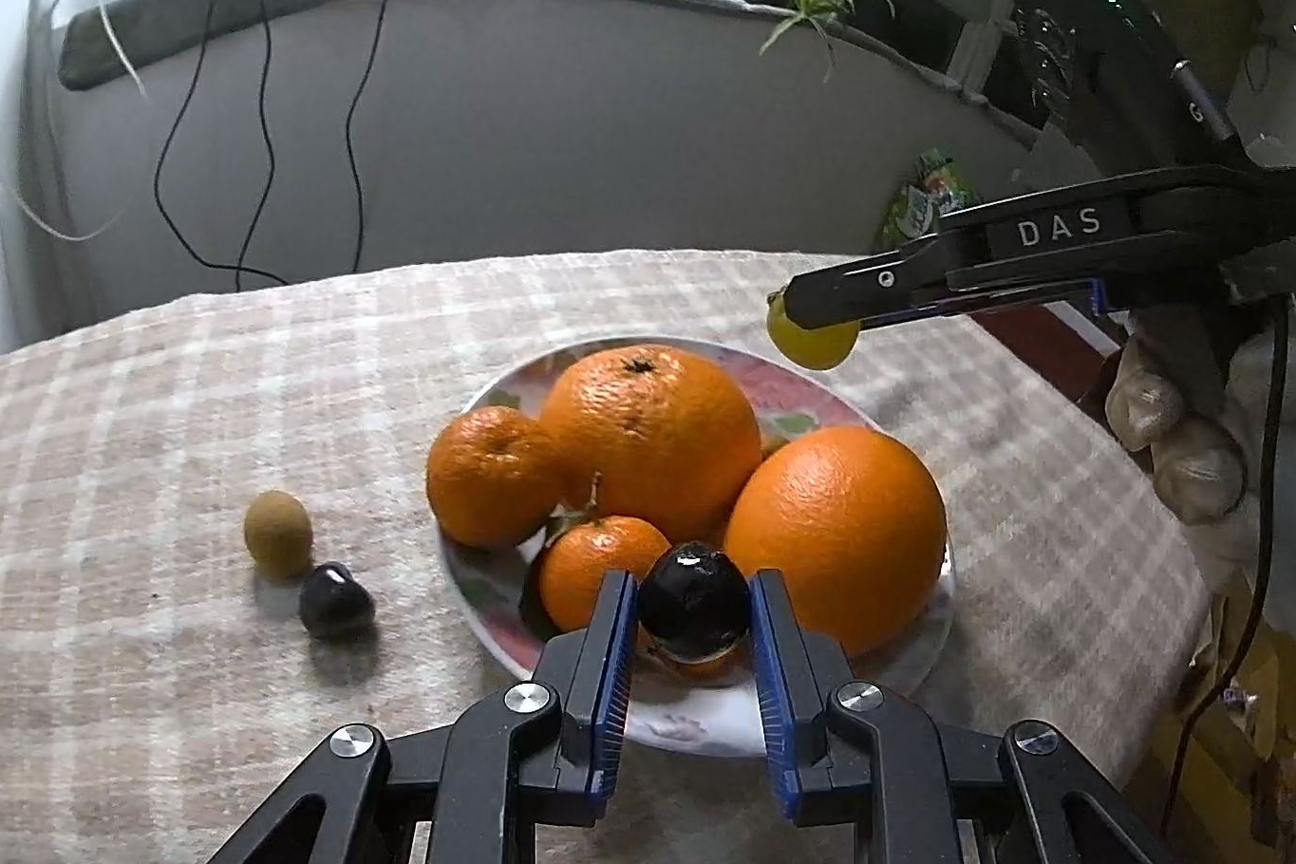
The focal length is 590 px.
In which direction, rightward or leftward from the camera, would a sideways sweep of the yellow-green fruit @ (279, 535) bring it into contact with the dark round fruit @ (691, 604)? Answer: Rightward.
If a vertical crop line were drawn between the yellow-green fruit @ (279, 535) and the dark round fruit @ (691, 604), which side, left or right, should you keep to retain the yellow-green fruit @ (279, 535)? Answer: Left.
